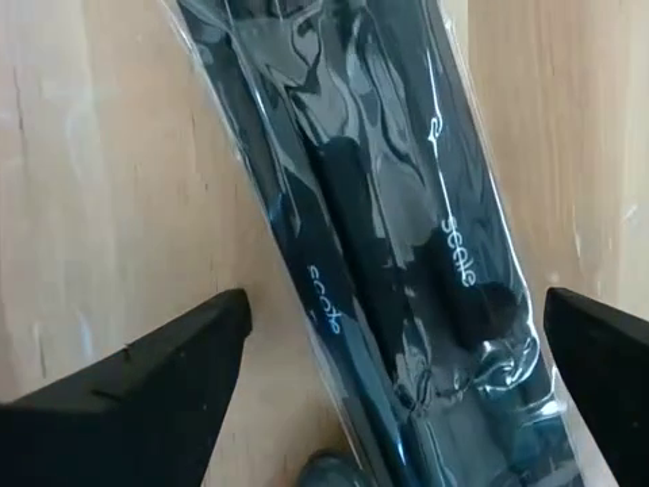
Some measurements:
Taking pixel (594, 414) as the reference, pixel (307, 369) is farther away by 0.027 metres.
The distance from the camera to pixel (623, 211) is 0.106 metres.
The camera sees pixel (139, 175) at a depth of 0.099 metres.
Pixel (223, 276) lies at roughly 0.106 metres from the camera.
